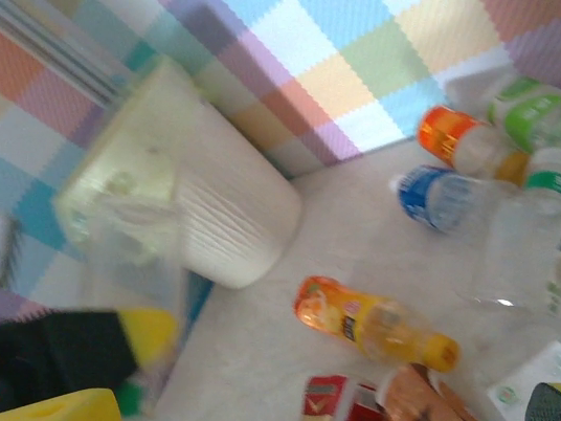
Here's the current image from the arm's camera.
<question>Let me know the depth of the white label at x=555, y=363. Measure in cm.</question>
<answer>Approx. 26.7 cm.</answer>
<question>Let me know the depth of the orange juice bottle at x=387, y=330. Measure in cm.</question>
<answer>Approx. 39.0 cm.</answer>
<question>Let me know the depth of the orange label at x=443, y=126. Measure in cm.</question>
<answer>Approx. 46.5 cm.</answer>
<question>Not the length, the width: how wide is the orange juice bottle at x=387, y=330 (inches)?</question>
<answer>Approx. 2.3 in.</answer>
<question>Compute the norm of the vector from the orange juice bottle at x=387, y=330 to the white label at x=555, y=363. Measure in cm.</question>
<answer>Approx. 15.2 cm.</answer>
